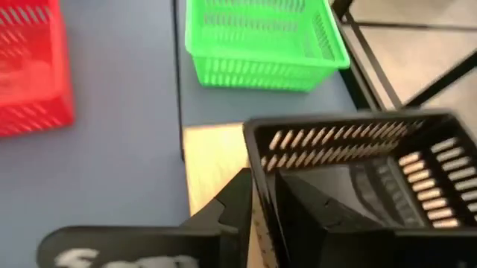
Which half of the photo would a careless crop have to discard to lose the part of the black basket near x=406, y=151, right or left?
Right.
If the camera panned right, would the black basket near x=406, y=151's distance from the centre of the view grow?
No.
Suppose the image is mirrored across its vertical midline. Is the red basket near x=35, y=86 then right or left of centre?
Right.
